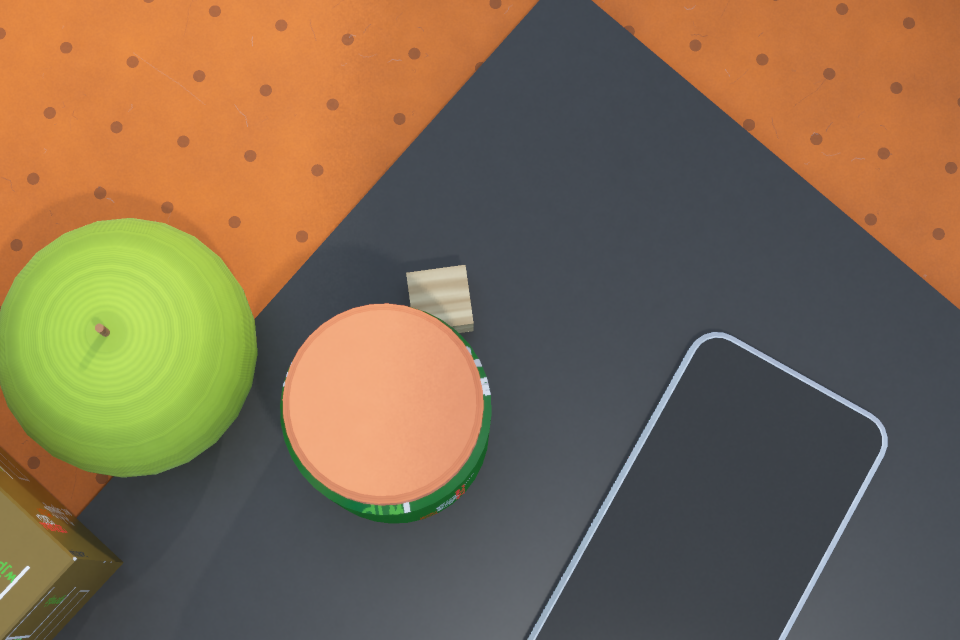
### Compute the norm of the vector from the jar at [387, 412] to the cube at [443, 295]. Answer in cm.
Somewhere around 9.3 cm.

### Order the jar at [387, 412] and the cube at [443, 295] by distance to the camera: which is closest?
The jar is closer to the camera.

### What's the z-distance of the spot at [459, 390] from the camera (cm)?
Looks like 55.3 cm.

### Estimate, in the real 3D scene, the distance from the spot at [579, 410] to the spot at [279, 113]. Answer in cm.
Approximately 14.0 cm.

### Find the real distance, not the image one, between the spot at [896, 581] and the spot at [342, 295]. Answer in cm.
Roughly 20.1 cm.

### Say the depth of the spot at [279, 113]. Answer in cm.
Depth: 66.8 cm.

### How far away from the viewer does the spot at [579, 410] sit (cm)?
65.2 cm, roughly.

